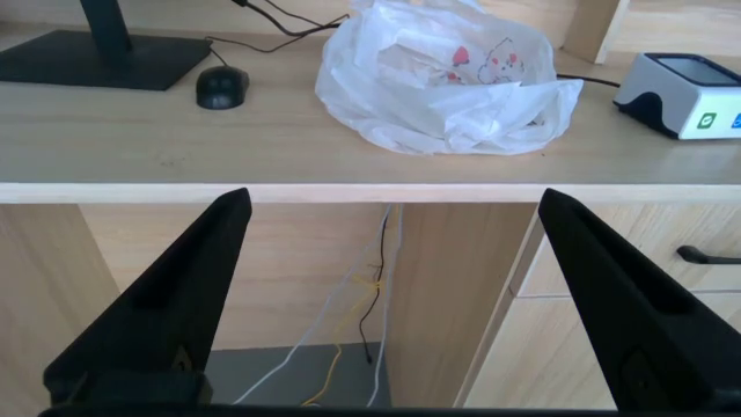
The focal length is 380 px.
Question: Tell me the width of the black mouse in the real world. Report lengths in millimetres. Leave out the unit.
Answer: 53

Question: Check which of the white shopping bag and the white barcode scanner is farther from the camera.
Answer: white shopping bag

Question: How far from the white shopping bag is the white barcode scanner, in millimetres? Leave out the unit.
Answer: 271

